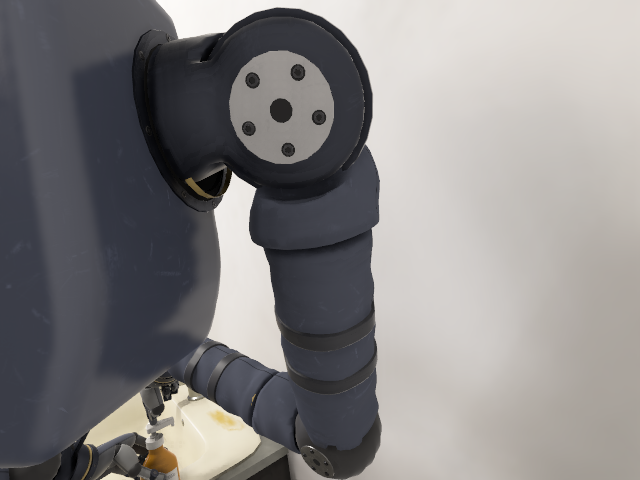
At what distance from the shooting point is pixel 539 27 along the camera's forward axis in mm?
287

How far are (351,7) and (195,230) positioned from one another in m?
0.39

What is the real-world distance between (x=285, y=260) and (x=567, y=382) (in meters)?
0.28

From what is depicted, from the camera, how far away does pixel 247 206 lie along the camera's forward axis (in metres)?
0.76

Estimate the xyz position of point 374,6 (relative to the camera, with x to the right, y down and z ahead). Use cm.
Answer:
(6.8, -29.3, 41.8)

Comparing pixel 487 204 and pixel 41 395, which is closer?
pixel 41 395

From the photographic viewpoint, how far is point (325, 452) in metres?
0.33

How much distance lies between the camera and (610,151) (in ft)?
0.86

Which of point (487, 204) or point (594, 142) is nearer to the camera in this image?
point (594, 142)

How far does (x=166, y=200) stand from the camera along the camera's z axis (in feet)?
0.68

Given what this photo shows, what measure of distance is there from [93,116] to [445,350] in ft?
1.32

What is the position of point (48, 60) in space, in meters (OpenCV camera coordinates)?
(-0.113, -0.075, 0.139)

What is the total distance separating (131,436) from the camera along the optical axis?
644 millimetres

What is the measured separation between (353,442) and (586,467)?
0.21m

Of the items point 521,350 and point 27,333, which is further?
point 521,350

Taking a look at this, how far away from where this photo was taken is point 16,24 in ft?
0.44

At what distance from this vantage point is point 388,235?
1.468ft

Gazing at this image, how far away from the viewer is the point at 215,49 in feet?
0.64

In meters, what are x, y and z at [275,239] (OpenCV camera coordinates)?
(-0.030, 0.000, 0.228)

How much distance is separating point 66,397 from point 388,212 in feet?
1.23

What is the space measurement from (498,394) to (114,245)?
386 millimetres

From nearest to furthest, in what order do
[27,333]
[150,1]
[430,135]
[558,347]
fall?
[27,333], [150,1], [558,347], [430,135]

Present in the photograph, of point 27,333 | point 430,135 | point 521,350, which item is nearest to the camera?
point 27,333
